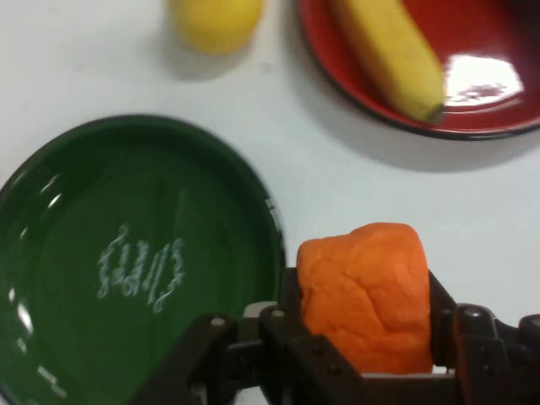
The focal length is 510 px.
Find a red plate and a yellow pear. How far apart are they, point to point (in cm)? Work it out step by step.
Red plate: pixel (489, 127), depth ≈ 34.8 cm
Yellow pear: pixel (215, 22), depth ≈ 35.2 cm
Gap across the image ≈ 20.0 cm
Depth gap = 35.2 − 34.8 = 0.4 cm
Distance = √(gap across the image² + depth gap²) = √(20.0² + 0.4²) = 20.0 cm
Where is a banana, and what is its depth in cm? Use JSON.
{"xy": [389, 51], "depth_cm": 34.4}
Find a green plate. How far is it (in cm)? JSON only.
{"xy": [76, 252], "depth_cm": 36.9}
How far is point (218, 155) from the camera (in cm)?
36.4
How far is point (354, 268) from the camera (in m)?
0.15
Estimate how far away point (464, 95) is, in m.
0.37
